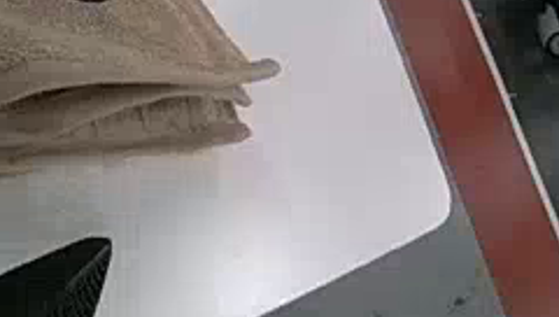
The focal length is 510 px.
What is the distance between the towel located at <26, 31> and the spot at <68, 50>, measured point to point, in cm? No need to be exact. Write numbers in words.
two centimetres
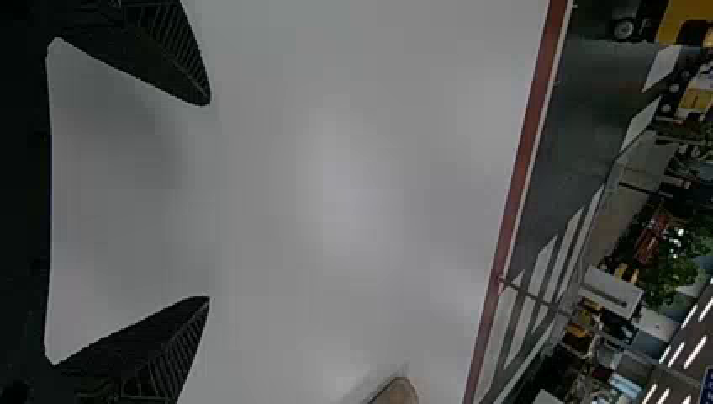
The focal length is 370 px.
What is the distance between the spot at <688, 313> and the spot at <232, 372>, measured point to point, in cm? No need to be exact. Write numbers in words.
one thousand two hundred twenty-two centimetres
